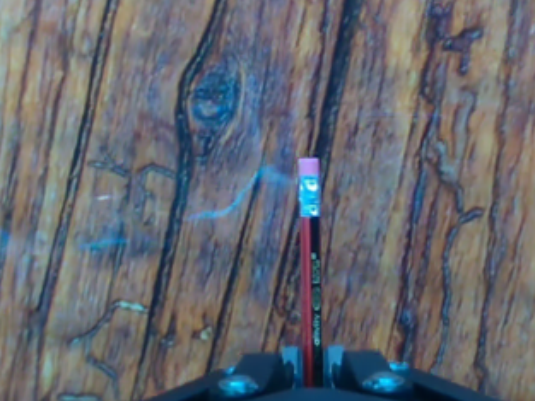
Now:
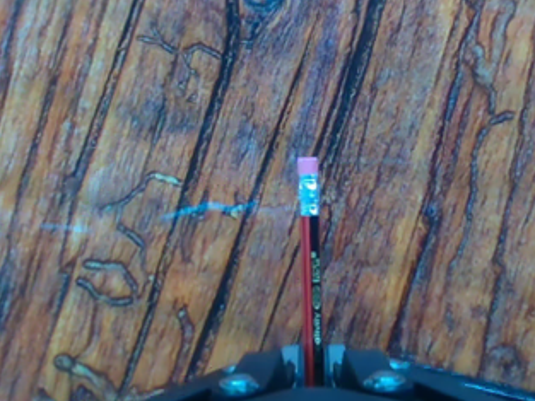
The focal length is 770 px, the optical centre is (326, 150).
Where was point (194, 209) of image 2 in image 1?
[162, 334]
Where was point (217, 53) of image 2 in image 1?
[172, 173]
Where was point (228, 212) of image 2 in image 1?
[197, 335]
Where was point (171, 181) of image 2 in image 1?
[137, 308]
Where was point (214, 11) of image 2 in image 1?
[164, 128]
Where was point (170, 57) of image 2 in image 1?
[123, 180]
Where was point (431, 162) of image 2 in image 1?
[402, 268]
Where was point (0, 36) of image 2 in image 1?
out of view
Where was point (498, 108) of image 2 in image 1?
[466, 205]
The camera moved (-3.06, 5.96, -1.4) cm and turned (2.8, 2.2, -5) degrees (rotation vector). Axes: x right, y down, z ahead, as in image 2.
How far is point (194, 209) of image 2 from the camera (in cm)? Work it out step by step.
Same point in image 1: (162, 334)
Lens distortion: small
Corrected for the turn = (162, 334) rotated by (-2.8, -2.2, 5) degrees = (111, 359)
Disparity in y = 359 - 209 = 150 px
Pixels from centre = 359 - 150 = 209 px
Depth = (focal length * move down - pixels from centre * move ahead) / disparity = (770 * 5.96 - 209 * (-1.4)) / 150 = (4589.2 - (-292.6)) / 150 = 4881.8 / 150 = 32.5 cm
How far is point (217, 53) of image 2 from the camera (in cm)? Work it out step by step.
Same point in image 1: (172, 173)
Lens distortion: small
Corrected for the turn = (172, 173) rotated by (-2.8, -2.2, 5) degrees = (138, 196)
Disparity in y = 196 - 53 = 143 px
Pixels from centre = 196 - 150 = 46 px
Depth = (focal length * move down - pixels from centre * move ahead) / disparity = (770 * 5.96 - 46 * (-1.4)) / 143 = (4589.2 - (-64.4)) / 143 = 4653.6 / 143 = 32.5 cm
